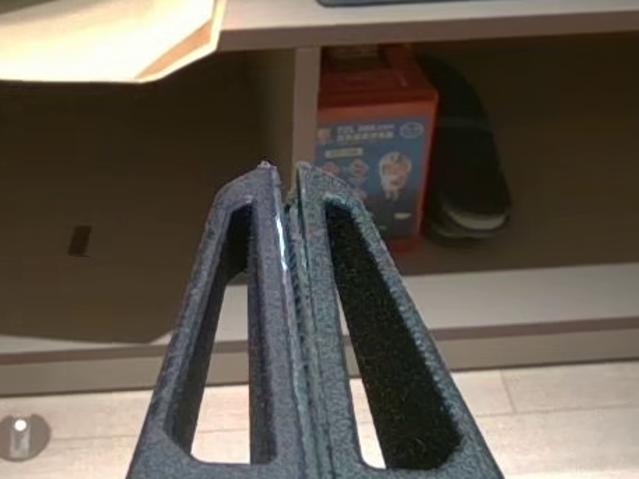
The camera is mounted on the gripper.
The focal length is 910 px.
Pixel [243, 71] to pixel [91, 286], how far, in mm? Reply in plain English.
Straight-line distance, pixel [243, 71] to pixel [91, 286]: 390 mm.
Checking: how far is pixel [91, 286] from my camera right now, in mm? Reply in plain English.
The distance between the lens and pixel [91, 286] is 938 mm.
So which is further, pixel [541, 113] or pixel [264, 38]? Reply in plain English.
From the camera's viewpoint, the farther of pixel [541, 113] and pixel [264, 38] is pixel [541, 113].
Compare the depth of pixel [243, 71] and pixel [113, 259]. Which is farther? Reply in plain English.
Depth comparison of pixel [243, 71] and pixel [113, 259]: the farther is pixel [243, 71].
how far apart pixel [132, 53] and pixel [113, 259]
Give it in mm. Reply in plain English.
The Euclidean distance from pixel [132, 53] to pixel [113, 259] measures 397 mm.
